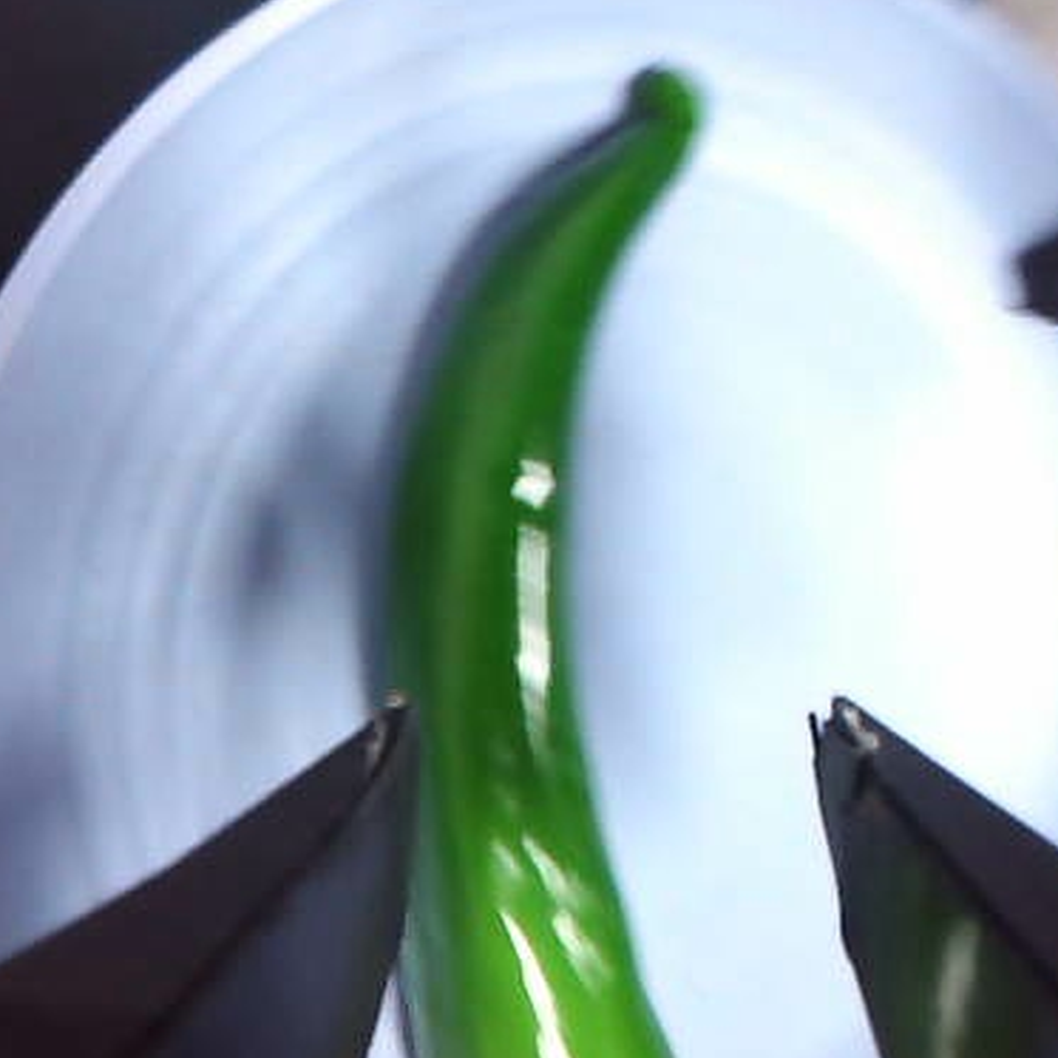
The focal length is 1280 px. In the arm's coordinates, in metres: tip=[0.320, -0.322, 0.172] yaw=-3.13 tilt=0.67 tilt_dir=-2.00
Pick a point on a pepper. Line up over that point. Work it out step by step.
Pepper: pixel (517, 738)
Spot straight below the gripper: (498, 761)
Gap right in the picture ≈ 0.003 m
Gap up in the picture ≈ 0.003 m
Picture right, in the arm's axes = (cos(yaw), sin(yaw)) = (cos(-3.13), sin(-3.13)) = (-1.000, -0.012)
Picture up, in the arm's axes = (-sin(yaw), cos(yaw)) = (0.012, -1.000)
Move = gap right × picture right + gap up × picture up = 0.003 × (-1.000, -0.012) + 0.003 × (0.012, -1.000) = (-0.003, -0.003) m
New position = tip + move = (0.320, -0.322) + (-0.003, -0.003) = (0.317, -0.325) m
Length of the move = √((-0.003)² + (-0.003)²) = 0.004 m
Already lined up (within 0.02 m)? 0.004 < 0.02, so yes
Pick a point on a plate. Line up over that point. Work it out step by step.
Plate: pixel (117, 509)
Spot straight below the gripper: (498, 761)
Gap right in the picture ≈ -0.054 m
Gap up in the picture ≈ 0.036 m
Picture right, in the arm's axes = (cos(yaw), sin(yaw)) = (cos(-3.13), sin(-3.13)) = (-1.000, -0.012)
Picture up, in the arm's axes = (-sin(yaw), cos(yaw)) = (0.012, -1.000)
Move = gap right × picture right + gap up × picture up = -0.054 × (-1.000, -0.012) + 0.036 × (0.012, -1.000) = (0.054, -0.035) m
New position = tip + move = (0.320, -0.322) + (0.054, -0.035) = (0.374, -0.357) m
Length of the move = √(0.054² + (-0.035)²) = 0.064 m
Already lined up (within 0.02 m)? 0.064 ≥ 0.02, so no
